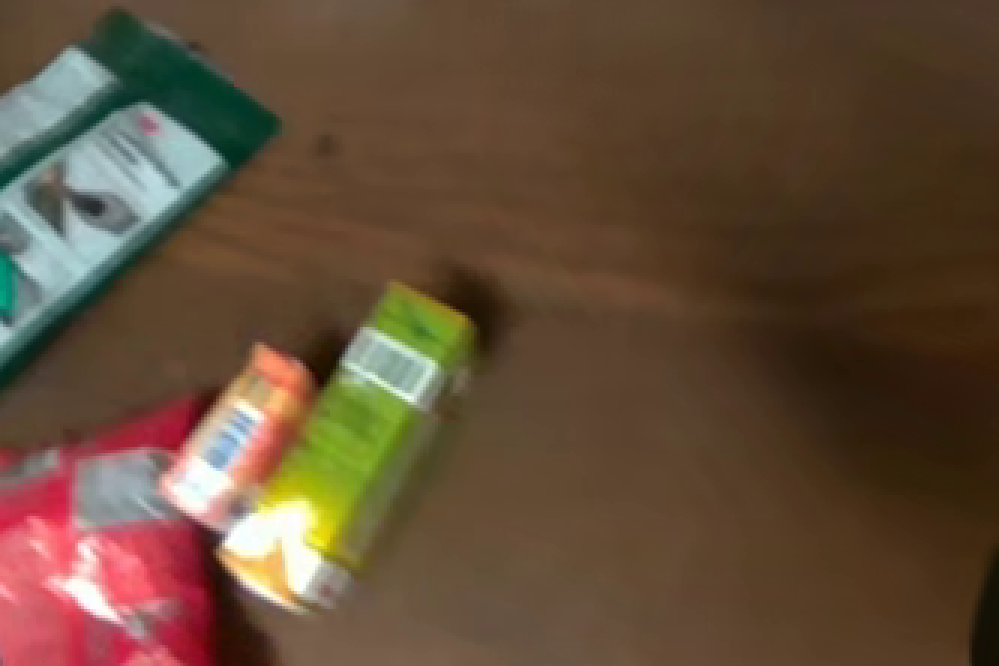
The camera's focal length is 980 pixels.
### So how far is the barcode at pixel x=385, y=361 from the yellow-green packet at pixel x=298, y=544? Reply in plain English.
The actual distance between the barcode at pixel x=385, y=361 and the yellow-green packet at pixel x=298, y=544 is close to 7.8 cm.

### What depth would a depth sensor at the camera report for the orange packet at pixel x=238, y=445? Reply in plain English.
The camera's distance to the orange packet at pixel x=238, y=445 comes out to 38.8 cm.

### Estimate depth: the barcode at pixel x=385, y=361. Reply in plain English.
From the lens, the barcode at pixel x=385, y=361 is about 39.1 cm away.

